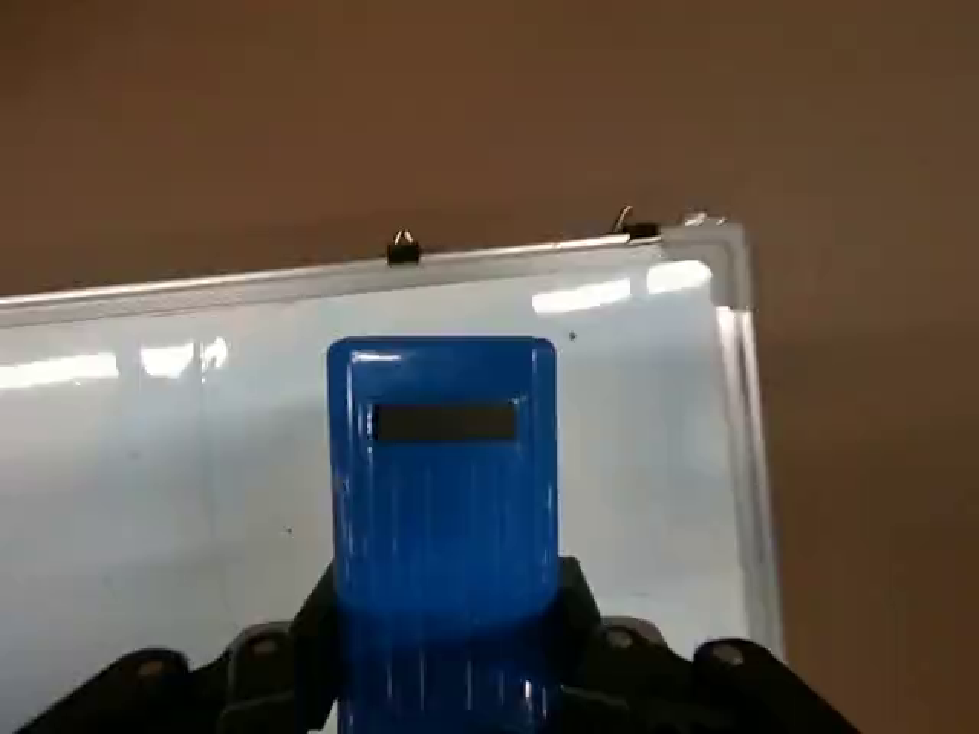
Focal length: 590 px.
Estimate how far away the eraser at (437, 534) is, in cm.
12.6
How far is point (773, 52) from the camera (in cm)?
31.8
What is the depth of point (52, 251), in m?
0.291
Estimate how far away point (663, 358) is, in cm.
30.8
